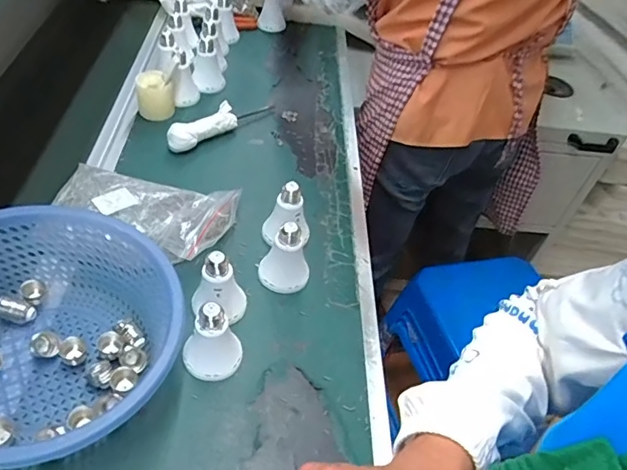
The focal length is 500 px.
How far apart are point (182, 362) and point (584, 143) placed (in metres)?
1.03

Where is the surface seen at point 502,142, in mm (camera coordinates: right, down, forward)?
(328, -161, 909)

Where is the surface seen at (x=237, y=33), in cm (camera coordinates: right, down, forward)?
(-16.7, -44.0, 111.7)

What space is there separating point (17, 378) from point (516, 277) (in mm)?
908

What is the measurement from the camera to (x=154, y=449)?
0.48 meters

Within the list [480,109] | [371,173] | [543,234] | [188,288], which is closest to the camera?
[188,288]

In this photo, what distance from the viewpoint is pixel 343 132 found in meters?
0.91

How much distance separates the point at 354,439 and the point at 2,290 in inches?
16.70

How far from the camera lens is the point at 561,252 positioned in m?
1.49

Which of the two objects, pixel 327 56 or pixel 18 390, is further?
pixel 327 56

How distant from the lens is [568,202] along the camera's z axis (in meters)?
1.36

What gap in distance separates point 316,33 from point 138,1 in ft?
1.45

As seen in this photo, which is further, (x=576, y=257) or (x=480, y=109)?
(x=576, y=257)

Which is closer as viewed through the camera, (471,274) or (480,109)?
(480,109)

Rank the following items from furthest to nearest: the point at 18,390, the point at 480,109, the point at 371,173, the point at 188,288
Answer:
the point at 371,173
the point at 480,109
the point at 188,288
the point at 18,390

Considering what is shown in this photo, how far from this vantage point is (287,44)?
1167 millimetres

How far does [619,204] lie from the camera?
142.3cm

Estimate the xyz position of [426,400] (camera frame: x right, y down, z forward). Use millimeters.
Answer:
(69, 101, 308)

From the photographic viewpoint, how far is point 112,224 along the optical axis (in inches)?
21.24

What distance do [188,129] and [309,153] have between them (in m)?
0.20

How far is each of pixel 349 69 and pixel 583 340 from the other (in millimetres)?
902

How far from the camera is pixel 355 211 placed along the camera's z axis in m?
0.76

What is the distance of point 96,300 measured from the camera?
1.920ft
